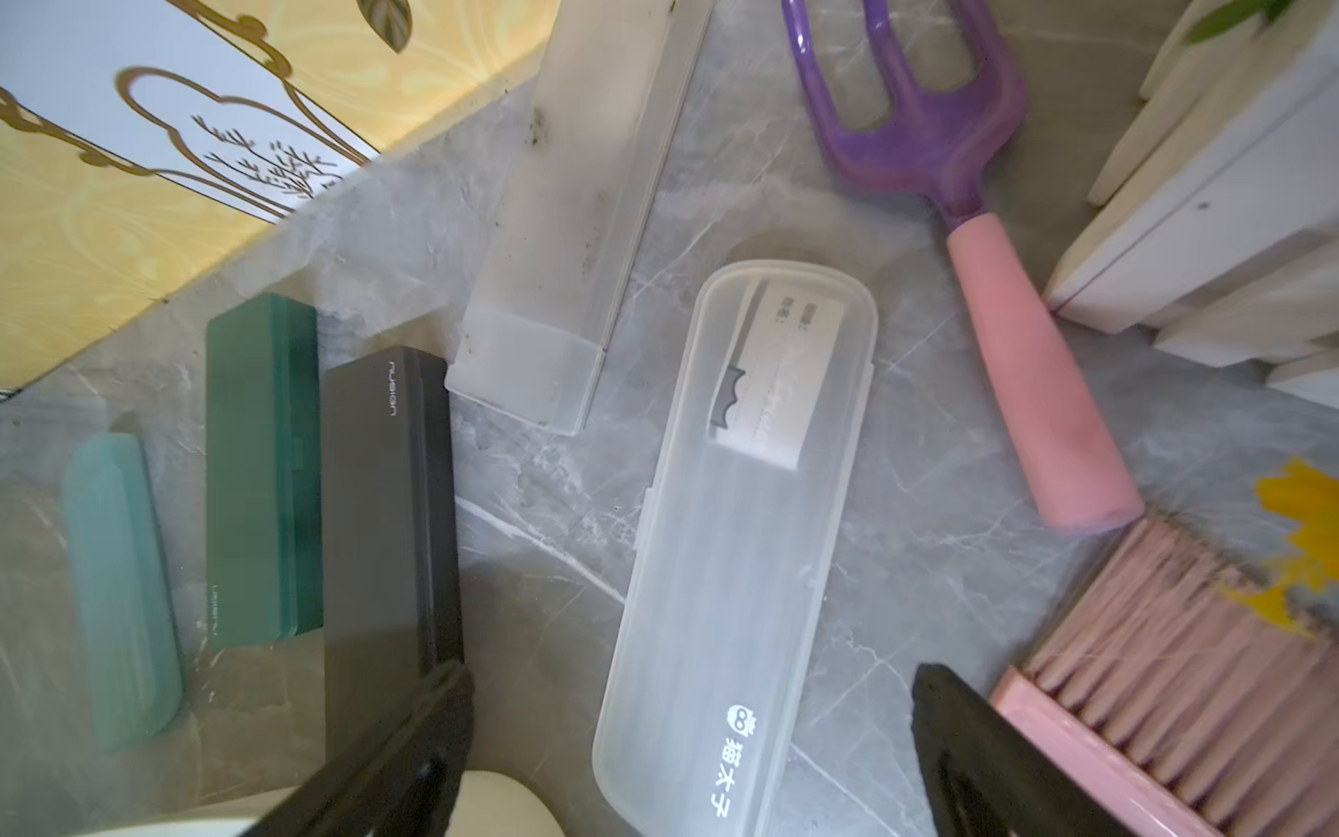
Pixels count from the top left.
Prompt: How wide do my fingers need to spread to hold the printed label @ (784, 384) in m? Leave out the unit.
Response: 0.04

Prompt: From where this photo was taken, how far away is the purple-and-pink garden fork @ (942, 145) in m? Leave out the unit.
Response: 0.18

Prompt: Quick one: depth of the printed label @ (784, 384) in m? Leave out the unit.
Response: 0.20

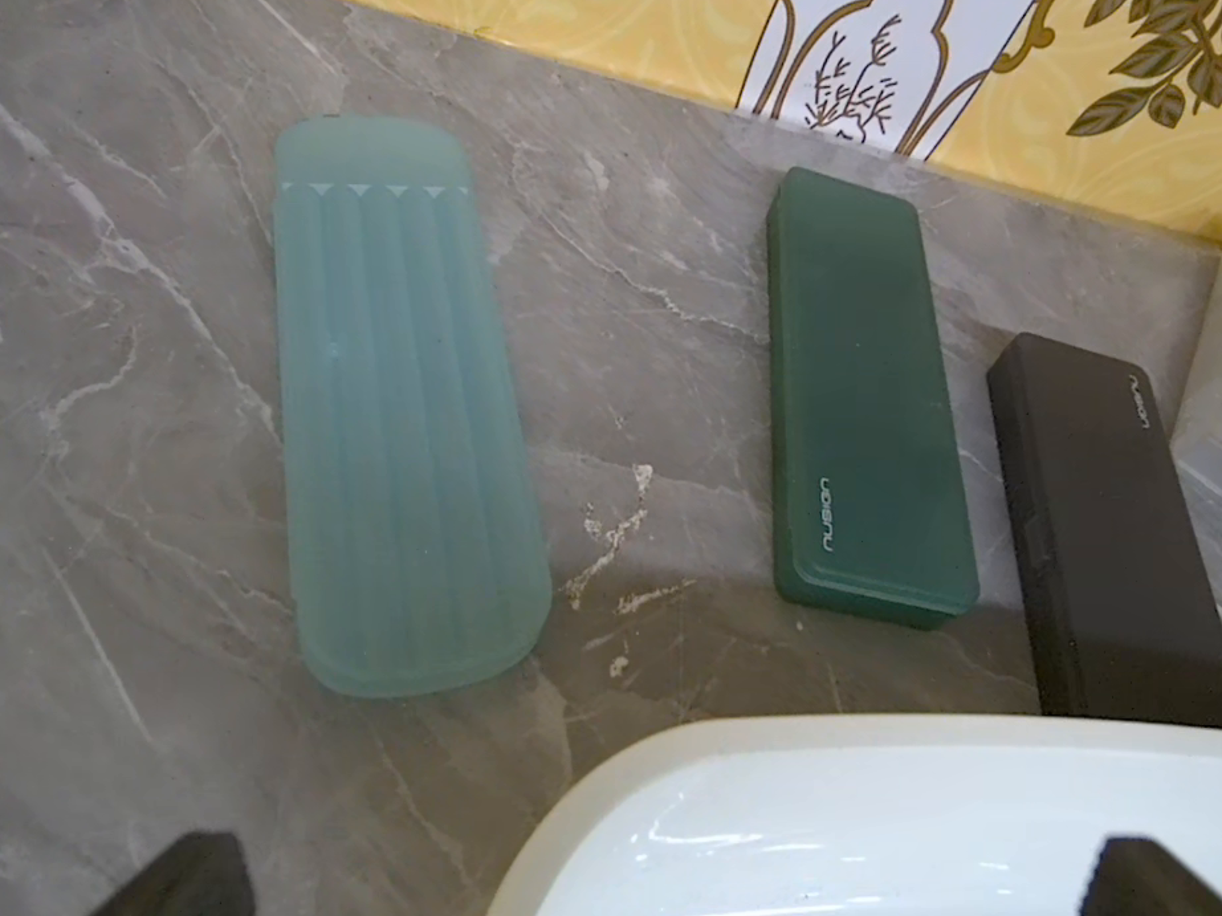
Prompt: How wide do my fingers need to spread to hold the pale teal case @ (403, 411) in m? Leave out the unit.
Response: 0.08

Prompt: From where this photo was taken, how far away is the black case @ (1115, 536) in m? Leave out the unit.
Response: 0.35

Prompt: Quick one: depth of the pale teal case @ (403, 411) in m? Leave out the unit.
Response: 0.31

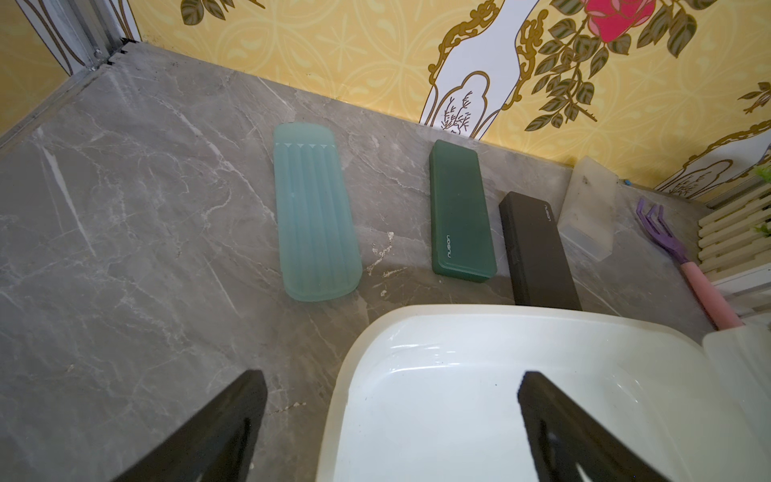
Prompt: From where this photo was taken, how far away is the purple rake @ (668, 237) in m? Leave out the unit.
Response: 0.46

Prompt: Quick one: depth of the tabletop @ (124, 250) in m? Leave out the unit.
Response: 0.23

